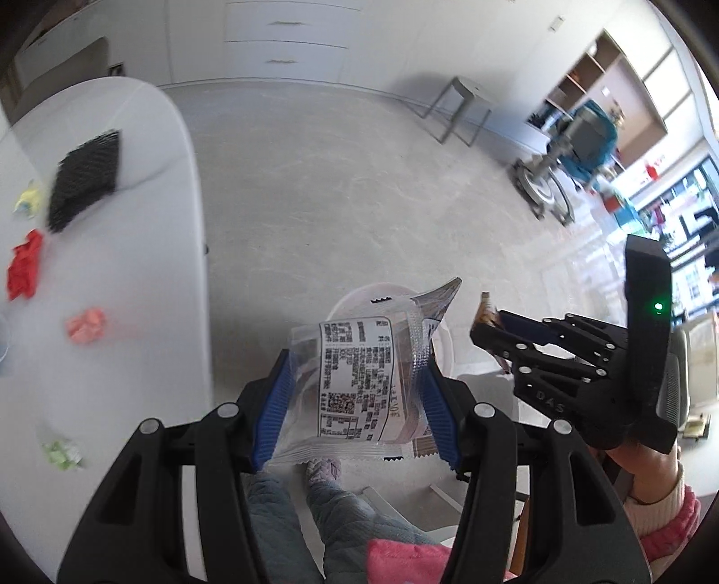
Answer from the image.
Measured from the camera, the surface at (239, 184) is 112.0 centimeters away.
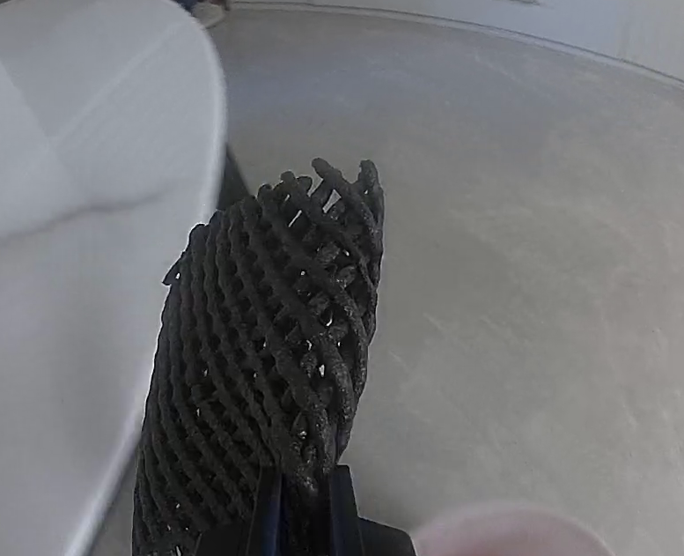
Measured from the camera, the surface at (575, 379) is 104.8 centimeters away.
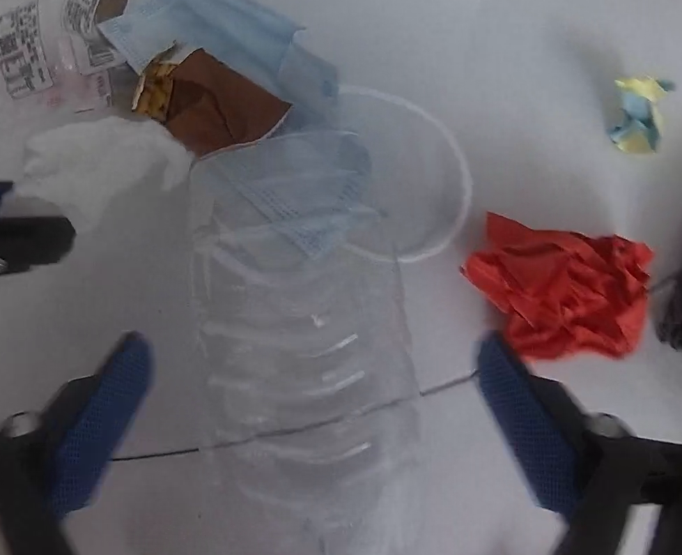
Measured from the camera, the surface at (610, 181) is 18.6 centimeters away.
